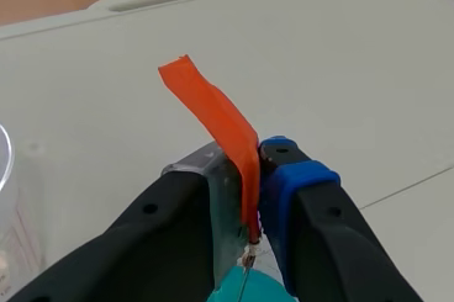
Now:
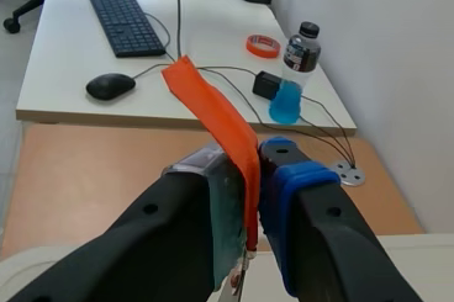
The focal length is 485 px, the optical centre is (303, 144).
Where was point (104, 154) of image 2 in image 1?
out of view
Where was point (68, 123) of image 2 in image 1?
out of view
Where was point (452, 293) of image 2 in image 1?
[367, 6]
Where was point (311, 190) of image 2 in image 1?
on the gripper
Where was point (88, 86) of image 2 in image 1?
out of view
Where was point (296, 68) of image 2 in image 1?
out of view
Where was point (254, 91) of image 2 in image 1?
out of view
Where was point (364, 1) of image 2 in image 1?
out of view
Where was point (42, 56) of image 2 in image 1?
out of view
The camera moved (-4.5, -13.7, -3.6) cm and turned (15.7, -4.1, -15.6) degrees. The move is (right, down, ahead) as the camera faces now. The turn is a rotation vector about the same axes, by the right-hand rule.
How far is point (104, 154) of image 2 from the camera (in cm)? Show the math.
Match in image 1: out of view, so can't triangulate
Depth by eye ~ 83.1 cm
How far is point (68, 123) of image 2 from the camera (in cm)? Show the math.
Match in image 1: out of view, so can't triangulate
Depth by eye ~ 88.2 cm
